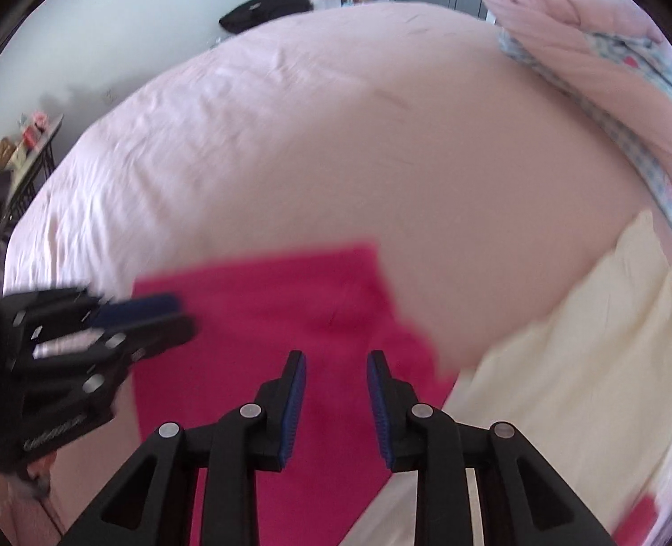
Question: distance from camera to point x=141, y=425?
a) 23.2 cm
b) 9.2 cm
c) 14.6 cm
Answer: c)

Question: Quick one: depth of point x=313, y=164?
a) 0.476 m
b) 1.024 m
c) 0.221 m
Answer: c)

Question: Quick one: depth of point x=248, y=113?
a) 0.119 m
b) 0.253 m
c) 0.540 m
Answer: b)

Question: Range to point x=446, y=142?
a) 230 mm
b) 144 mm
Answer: a)

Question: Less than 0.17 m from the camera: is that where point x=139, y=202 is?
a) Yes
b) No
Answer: b)

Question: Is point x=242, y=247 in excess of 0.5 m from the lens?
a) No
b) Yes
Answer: a)

